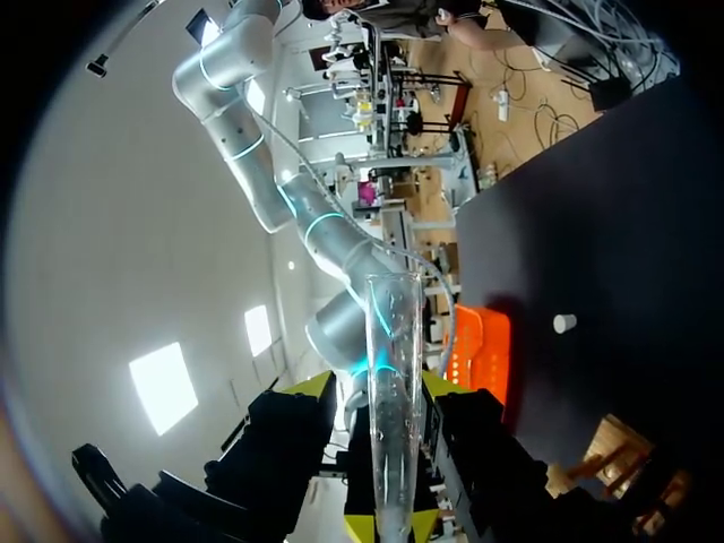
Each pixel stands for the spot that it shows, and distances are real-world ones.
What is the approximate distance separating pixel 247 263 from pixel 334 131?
4014mm

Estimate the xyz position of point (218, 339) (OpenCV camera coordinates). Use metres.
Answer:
(-1.607, 0.589, 2.072)

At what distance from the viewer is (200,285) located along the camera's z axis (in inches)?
74.38

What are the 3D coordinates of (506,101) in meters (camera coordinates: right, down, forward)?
(0.873, -1.203, 1.061)

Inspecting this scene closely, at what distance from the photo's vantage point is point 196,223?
1.83 metres

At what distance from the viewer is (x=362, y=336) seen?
12.90 inches

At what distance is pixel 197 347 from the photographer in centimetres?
170.6

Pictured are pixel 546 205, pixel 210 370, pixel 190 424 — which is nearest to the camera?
pixel 546 205

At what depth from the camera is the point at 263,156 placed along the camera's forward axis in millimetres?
405

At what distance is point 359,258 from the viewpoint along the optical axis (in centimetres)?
35.9

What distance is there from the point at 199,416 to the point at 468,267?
234.0 cm

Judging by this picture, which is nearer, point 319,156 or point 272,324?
point 272,324

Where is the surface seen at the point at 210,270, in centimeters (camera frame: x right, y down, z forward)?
(-169.1, -12.7, 208.3)

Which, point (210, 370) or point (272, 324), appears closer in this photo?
point (210, 370)

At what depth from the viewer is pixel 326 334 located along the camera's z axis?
32.7 cm

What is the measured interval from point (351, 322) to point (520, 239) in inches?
11.50

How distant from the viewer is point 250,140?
36.4 centimetres

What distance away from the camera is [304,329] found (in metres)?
4.76

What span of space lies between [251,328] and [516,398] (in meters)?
3.09

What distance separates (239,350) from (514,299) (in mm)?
2859

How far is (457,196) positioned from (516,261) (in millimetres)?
1946

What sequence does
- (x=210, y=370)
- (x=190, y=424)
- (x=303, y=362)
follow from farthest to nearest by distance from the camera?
(x=303, y=362) → (x=210, y=370) → (x=190, y=424)

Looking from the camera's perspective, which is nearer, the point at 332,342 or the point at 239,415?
the point at 332,342
